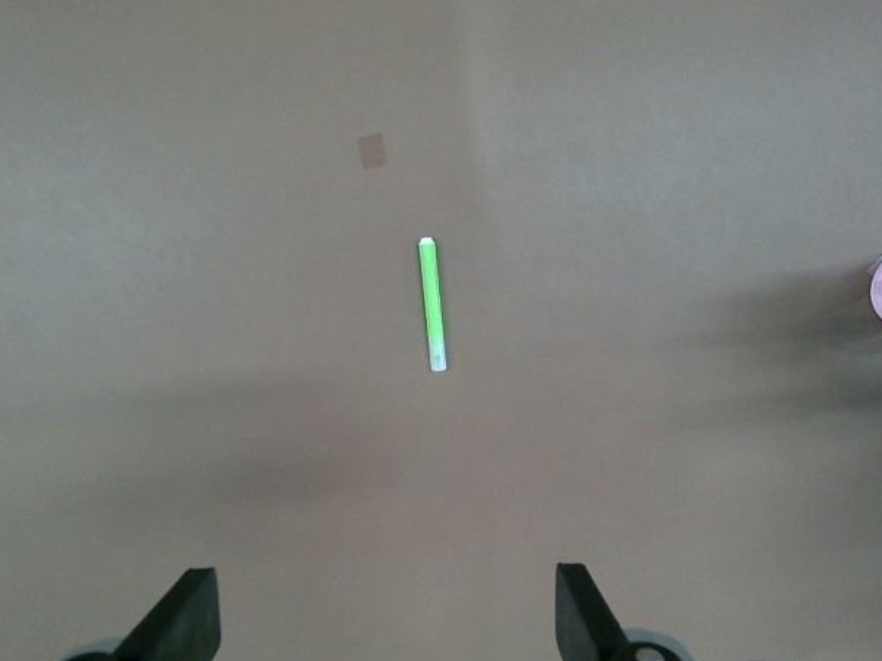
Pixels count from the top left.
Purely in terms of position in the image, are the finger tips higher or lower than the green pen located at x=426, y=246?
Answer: lower
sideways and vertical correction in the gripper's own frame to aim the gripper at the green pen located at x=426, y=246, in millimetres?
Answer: 10 right, then 137 up
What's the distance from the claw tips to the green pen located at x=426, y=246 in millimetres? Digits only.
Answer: 430
